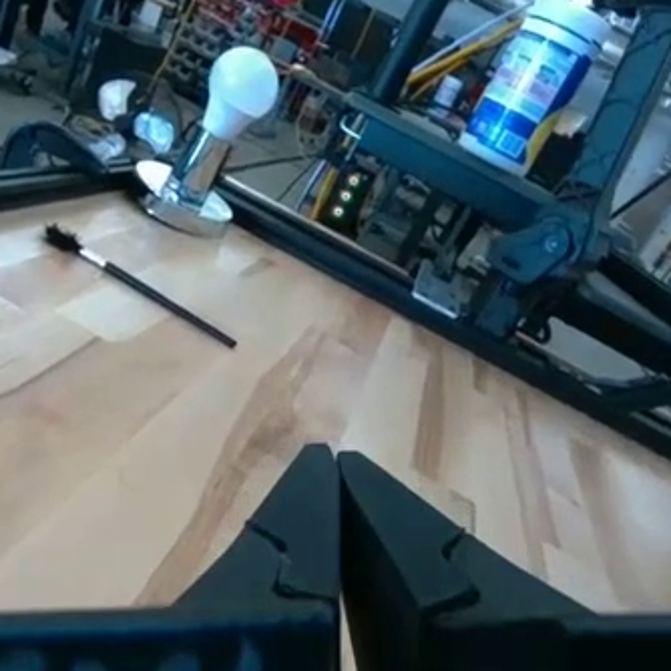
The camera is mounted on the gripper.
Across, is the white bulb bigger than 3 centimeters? Yep
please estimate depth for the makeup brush 43.1 centimeters
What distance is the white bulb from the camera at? 53.2 centimeters
